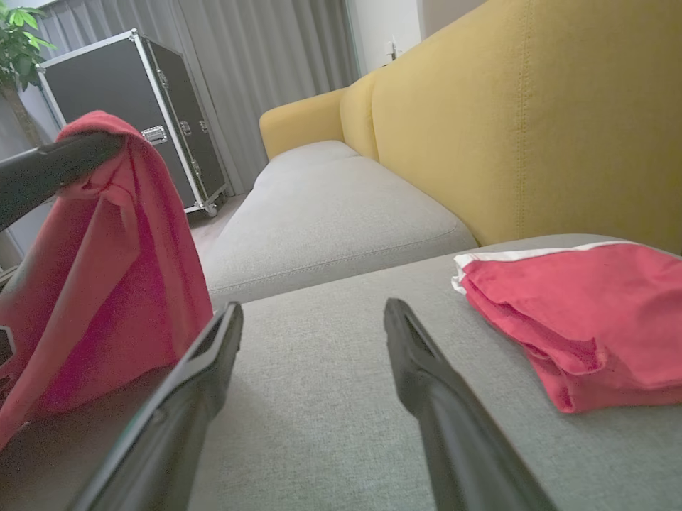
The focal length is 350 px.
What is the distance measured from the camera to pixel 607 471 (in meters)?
0.17

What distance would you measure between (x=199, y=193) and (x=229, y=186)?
1.03 m

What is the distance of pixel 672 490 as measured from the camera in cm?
15.8

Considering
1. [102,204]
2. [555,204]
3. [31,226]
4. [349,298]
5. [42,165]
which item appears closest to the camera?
[42,165]

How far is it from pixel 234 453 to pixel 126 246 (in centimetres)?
14.4

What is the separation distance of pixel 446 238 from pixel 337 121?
7.393 feet

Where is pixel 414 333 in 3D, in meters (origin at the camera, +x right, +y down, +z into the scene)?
(0.019, 0.021, 0.093)

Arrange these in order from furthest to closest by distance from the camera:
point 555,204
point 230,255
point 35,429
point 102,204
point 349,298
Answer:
point 230,255
point 555,204
point 349,298
point 35,429
point 102,204

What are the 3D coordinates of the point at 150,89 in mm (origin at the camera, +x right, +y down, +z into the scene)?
(-1236, -1083, 2240)

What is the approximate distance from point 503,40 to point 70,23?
13.154ft

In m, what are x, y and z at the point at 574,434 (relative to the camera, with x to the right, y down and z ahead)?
(0.127, 0.098, 0.191)

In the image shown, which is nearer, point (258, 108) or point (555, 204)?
point (555, 204)

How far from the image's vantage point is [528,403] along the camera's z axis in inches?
8.45

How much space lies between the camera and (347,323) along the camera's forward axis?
1.073 ft

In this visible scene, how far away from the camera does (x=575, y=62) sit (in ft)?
1.59

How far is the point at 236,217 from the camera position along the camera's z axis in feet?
3.35

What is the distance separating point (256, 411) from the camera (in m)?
0.24

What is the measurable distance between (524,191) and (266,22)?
3405mm

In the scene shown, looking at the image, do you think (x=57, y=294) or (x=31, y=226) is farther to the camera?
(x=31, y=226)

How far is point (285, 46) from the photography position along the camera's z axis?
325.5 cm

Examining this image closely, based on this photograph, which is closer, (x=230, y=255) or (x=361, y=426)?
(x=361, y=426)

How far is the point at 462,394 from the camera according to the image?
7.3 cm

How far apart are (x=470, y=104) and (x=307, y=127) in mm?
2209
